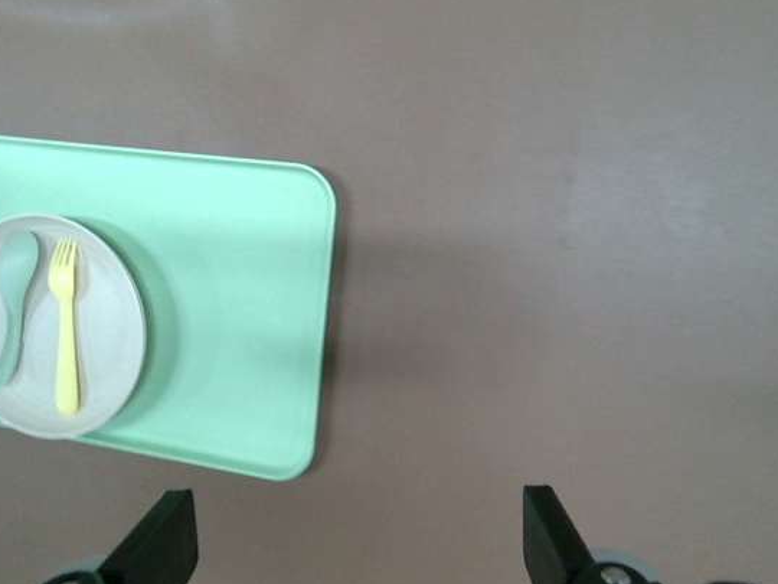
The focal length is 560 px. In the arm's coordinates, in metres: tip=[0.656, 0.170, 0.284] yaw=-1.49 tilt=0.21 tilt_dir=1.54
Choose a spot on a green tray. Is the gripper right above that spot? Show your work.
Green tray: at (222, 240)
Spot straight below the gripper: (453, 335)
Gap right in the image: about -0.193 m
Gap up in the image: about 0.077 m
Image right, in the arm's axes = (cos(yaw), sin(yaw)) = (cos(-1.49), sin(-1.49)) = (0.081, -0.997)
Image up, in the arm's axes = (-sin(yaw), cos(yaw)) = (0.997, 0.081)
Move = gap right * image right + gap up * image up = -0.193 * (0.081, -0.997) + 0.077 * (0.997, 0.081) = (0.061, 0.199) m
Target = tip + move = (0.656, 0.170) + (0.061, 0.199) = (0.717, 0.369) m
Length of the move = sqrt(0.061^2 + 0.199^2) = 0.208 m
Lined up (within 0.02 m)? 0.208 >= 0.02, so no
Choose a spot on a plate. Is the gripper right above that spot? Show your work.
Plate: at (110, 313)
Spot straight below the gripper: (453, 335)
Gap right in the image: about -0.302 m
Gap up in the image: about 0.014 m
Image right, in the arm's axes = (cos(yaw), sin(yaw)) = (cos(-1.49), sin(-1.49)) = (0.081, -0.997)
Image up, in the arm's axes = (-sin(yaw), cos(yaw)) = (0.997, 0.081)
Move = gap right * image right + gap up * image up = -0.302 * (0.081, -0.997) + 0.014 * (0.997, 0.081) = (-0.011, 0.302) m
Target = tip + move = (0.656, 0.170) + (-0.011, 0.302) = (0.645, 0.472) m
Length of the move = sqrt((-0.011)^2 + 0.302^2) = 0.302 m
Lined up (within 0.02 m)? 0.302 >= 0.02, so no
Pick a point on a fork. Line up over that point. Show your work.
Fork: at (62, 273)
Spot straight below the gripper: (453, 335)
Gap right in the image: about -0.336 m
Gap up in the image: about 0.050 m
Image right, in the arm's axes = (cos(yaw), sin(yaw)) = (cos(-1.49), sin(-1.49)) = (0.081, -0.997)
Image up, in the arm's axes = (-sin(yaw), cos(yaw)) = (0.997, 0.081)
Move = gap right * image right + gap up * image up = -0.336 * (0.081, -0.997) + 0.050 * (0.997, 0.081) = (0.023, 0.339) m
Target = tip + move = (0.656, 0.170) + (0.023, 0.339) = (0.679, 0.509) m
Length of the move = sqrt(0.023^2 + 0.339^2) = 0.340 m
Lined up already (within 0.02 m)? 0.340 >= 0.02, so no
